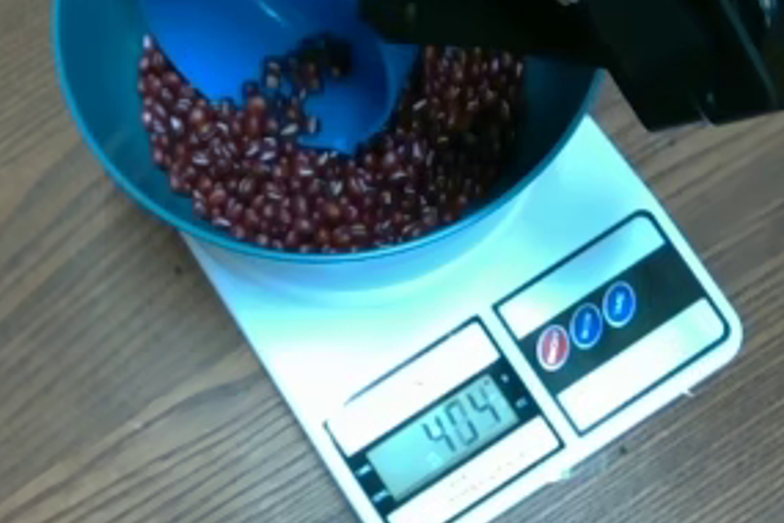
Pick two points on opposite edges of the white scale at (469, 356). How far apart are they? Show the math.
Actual size ≈ 15.1 cm
Opposite edges: (295, 412), (646, 190)
Size in pixels = √((646 - 295)² + (412 - 190)²) = 415 px
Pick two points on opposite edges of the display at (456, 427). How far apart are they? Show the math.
Actual size ≈ 5.3 cm
Opposite edges: (379, 478), (504, 397)
Size in pixels = √((504 - 379)² + (478 - 397)²) = 149 px
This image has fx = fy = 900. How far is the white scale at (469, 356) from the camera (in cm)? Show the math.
Distance from the camera = focal length · actual size / size in pixels = 900 · 15.1 / 415 = 32.7 cm
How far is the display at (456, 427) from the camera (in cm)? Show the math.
Distance from the camera = focal length · actual size / size in pixels = 900 · 5.3 / 149 = 32.0 cm
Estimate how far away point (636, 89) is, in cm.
16.4
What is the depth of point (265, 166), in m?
0.302
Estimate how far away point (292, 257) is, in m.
0.271
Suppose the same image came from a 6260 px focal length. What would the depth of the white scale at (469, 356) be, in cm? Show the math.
Distance from the camera = focal length · actual size / size in pixels = 6260 · 15.1 / 415 = 227.8 cm
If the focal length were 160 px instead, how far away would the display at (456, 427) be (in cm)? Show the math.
Distance from the camera = focal length · actual size / size in pixels = 160 · 5.3 / 149 = 5.7 cm
